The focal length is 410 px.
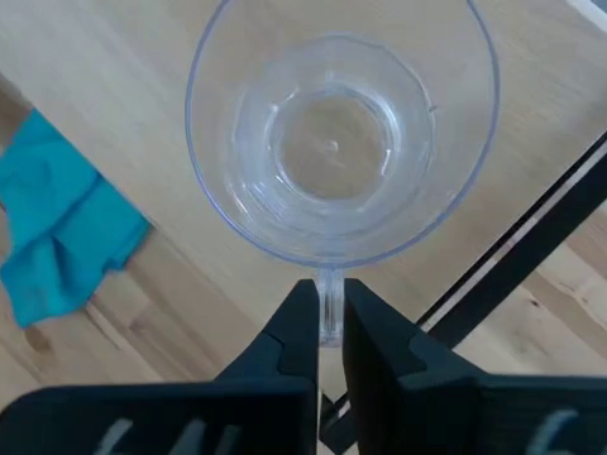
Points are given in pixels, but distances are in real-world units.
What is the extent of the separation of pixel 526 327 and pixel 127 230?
0.34 metres

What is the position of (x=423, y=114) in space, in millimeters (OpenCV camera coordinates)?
(54, -51, 186)

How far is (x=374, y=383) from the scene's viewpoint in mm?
68

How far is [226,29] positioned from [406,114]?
9.5cm

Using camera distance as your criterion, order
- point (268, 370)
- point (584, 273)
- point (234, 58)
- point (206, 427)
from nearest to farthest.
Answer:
point (206, 427) < point (268, 370) < point (234, 58) < point (584, 273)

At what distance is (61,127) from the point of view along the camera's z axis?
208 millimetres

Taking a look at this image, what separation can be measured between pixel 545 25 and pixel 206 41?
0.496 ft

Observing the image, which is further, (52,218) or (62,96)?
(52,218)

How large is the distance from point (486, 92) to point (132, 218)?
28.8 cm

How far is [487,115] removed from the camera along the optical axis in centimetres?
17.9

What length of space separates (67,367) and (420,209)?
14.10 inches

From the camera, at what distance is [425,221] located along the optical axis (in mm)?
183

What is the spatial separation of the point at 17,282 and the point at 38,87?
0.23 meters

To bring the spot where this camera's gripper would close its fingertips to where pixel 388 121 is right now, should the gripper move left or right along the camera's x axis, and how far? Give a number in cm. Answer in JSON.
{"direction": "right", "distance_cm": 3.2}

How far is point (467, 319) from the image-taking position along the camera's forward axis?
149 mm

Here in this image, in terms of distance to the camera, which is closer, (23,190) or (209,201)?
(209,201)

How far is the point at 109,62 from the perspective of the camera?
0.20m

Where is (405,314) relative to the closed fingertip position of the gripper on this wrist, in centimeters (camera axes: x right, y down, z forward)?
(3.8, 2.0, 7.5)

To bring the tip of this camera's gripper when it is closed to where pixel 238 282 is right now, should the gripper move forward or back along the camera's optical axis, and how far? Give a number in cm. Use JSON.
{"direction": "forward", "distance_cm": 8.7}

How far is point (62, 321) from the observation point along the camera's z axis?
1.222 ft

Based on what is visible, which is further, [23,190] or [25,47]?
[23,190]

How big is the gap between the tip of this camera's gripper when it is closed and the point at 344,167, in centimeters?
9.7

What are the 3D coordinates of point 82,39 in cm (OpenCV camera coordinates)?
(-11.3, -9.6, 20.6)

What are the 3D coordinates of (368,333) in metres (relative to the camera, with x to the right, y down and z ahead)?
(0.012, 0.019, 0.074)

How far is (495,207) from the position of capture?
0.18m

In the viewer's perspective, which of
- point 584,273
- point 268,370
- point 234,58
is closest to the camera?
point 268,370

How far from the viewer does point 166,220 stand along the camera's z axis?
0.661 ft
